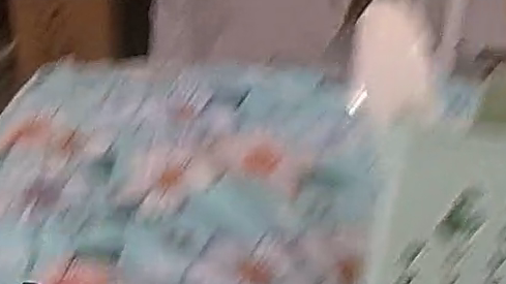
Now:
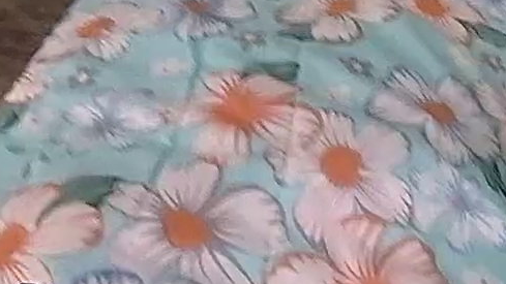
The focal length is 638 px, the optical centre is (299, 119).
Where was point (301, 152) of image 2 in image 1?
out of view
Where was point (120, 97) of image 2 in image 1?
out of view
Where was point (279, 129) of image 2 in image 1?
out of view
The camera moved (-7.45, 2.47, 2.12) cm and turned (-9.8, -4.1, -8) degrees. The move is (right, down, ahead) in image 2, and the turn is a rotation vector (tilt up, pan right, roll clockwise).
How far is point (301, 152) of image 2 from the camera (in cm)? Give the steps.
Match in image 1: out of view, so can't triangulate
Estimated depth ≈ 26.5 cm
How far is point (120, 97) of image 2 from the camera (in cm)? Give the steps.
Match in image 1: out of view, so can't triangulate
Estimated depth ≈ 29.2 cm
